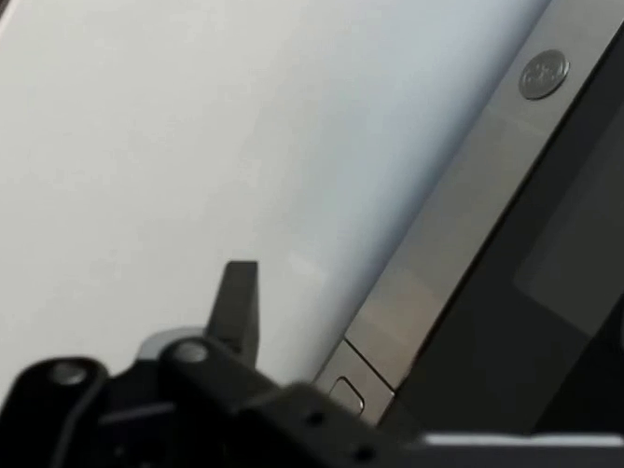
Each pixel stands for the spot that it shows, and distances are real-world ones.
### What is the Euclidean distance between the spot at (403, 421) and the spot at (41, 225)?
22.1 cm

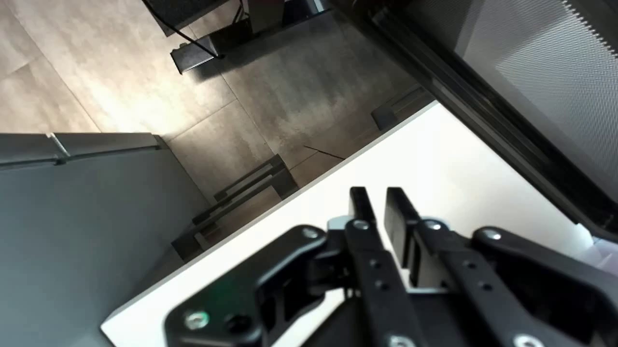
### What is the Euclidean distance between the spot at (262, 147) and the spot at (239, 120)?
12.7 cm

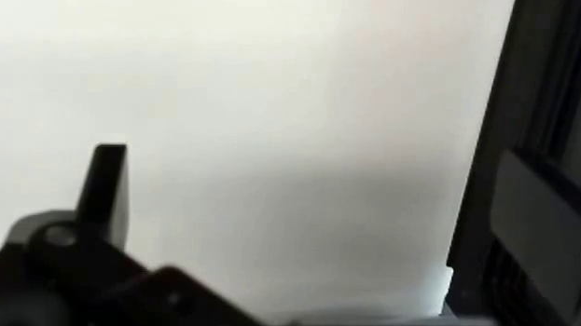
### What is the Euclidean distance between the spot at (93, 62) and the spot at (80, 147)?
6.5 cm

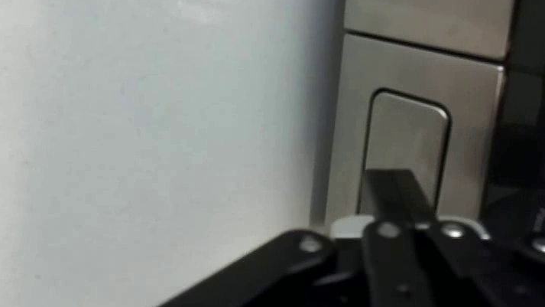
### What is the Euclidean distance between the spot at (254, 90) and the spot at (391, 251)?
11.2 cm

